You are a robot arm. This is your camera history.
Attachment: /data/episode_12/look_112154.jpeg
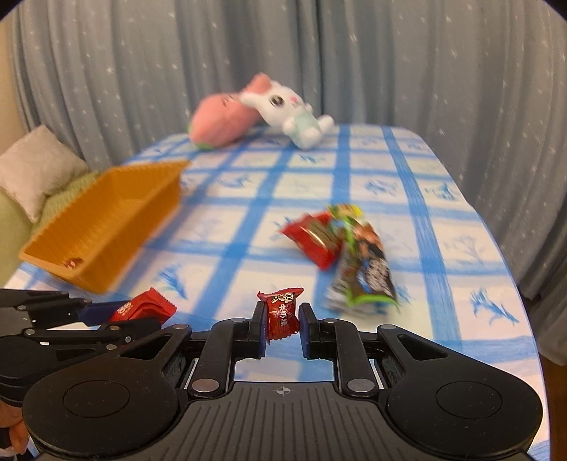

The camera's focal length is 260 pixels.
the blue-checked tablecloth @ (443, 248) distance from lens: 28.5 centimetres
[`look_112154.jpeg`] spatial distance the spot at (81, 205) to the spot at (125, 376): 47.2 centimetres
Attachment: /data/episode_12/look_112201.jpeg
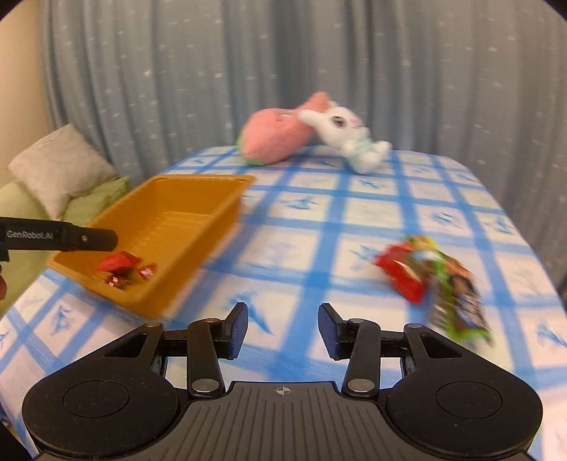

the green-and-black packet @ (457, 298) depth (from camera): 20.4 centimetres
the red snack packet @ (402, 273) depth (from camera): 25.1 centimetres
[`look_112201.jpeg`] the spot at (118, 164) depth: 104.2 centimetres
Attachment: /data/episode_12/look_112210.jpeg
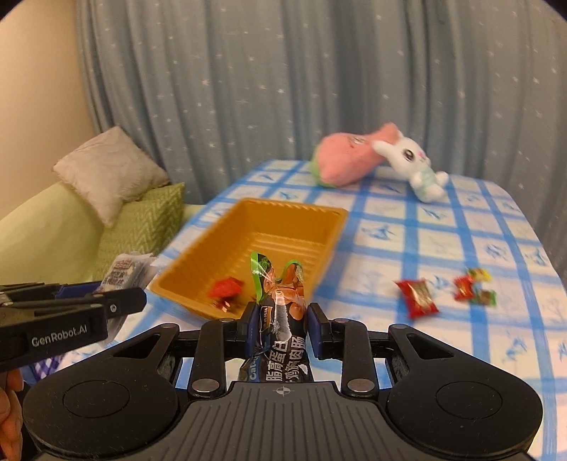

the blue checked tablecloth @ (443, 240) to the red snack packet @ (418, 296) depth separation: 12.0 centimetres
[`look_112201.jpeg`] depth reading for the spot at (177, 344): 8.1 centimetres
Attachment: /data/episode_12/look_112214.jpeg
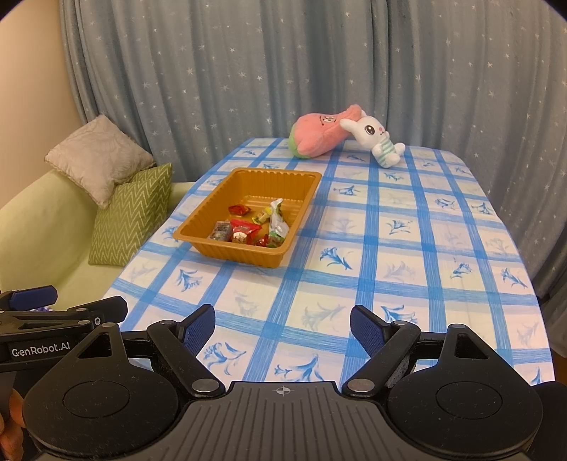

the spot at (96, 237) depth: 97.4 centimetres
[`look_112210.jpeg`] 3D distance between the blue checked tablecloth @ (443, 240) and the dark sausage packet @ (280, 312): 43.5 centimetres
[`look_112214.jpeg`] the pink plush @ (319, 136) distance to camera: 69.9 centimetres
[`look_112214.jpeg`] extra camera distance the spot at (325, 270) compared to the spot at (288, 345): 9.7 centimetres
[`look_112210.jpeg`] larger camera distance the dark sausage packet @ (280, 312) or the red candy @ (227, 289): the red candy
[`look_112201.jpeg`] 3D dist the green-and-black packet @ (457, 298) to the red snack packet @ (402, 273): 6.5 centimetres
